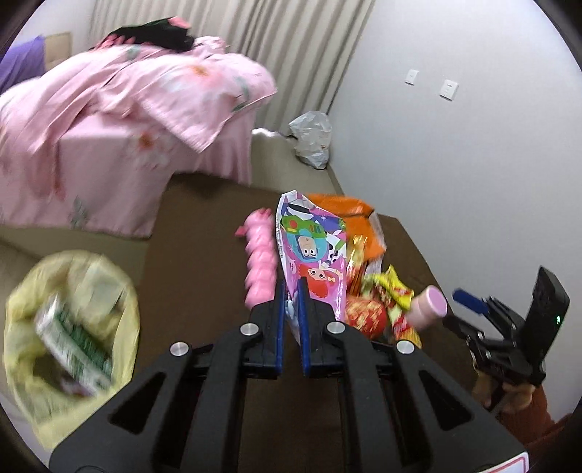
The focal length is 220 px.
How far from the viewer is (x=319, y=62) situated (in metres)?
1.590

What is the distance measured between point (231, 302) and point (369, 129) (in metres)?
1.378

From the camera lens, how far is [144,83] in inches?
10.13

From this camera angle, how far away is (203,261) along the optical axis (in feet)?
0.798

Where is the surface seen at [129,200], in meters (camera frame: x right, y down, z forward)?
(-0.325, -0.066, 0.371)

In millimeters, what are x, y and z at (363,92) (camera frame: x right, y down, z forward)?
(543, -1015, 1326)

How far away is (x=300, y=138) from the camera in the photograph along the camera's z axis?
5.237ft

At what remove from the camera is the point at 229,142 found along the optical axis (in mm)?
376

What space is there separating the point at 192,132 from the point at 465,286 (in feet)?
2.725

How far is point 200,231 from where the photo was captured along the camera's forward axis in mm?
271

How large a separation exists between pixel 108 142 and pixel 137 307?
1.048 feet

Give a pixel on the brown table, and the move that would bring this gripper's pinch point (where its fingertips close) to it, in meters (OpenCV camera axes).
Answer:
(204, 277), offset (-0.092, 0.014, 0.099)

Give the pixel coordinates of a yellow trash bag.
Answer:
[69, 320]

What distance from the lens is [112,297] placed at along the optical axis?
0.535ft

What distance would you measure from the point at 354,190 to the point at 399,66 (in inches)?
33.76

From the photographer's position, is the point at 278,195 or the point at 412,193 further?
the point at 412,193

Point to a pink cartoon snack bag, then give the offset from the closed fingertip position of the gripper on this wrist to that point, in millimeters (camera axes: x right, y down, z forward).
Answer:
(313, 251), offset (19, -20, 38)

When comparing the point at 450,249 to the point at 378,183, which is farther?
the point at 378,183

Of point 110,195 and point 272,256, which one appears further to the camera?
point 110,195

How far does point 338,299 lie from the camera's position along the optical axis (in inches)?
5.76
